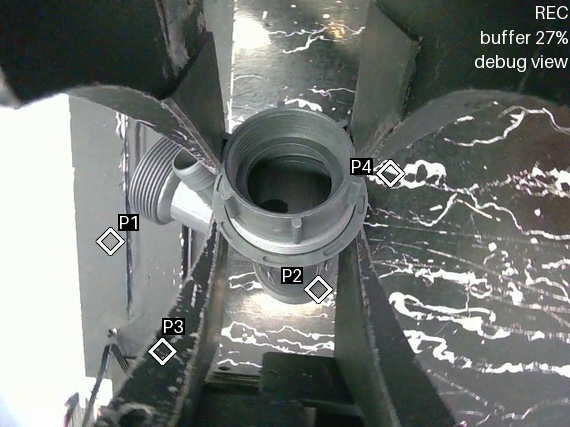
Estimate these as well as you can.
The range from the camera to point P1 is 14.3 inches.
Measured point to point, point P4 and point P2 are 6.5 inches apart.
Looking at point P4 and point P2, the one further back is point P4.
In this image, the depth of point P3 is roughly 4.4 inches.
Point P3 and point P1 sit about 11.4 inches from each other.
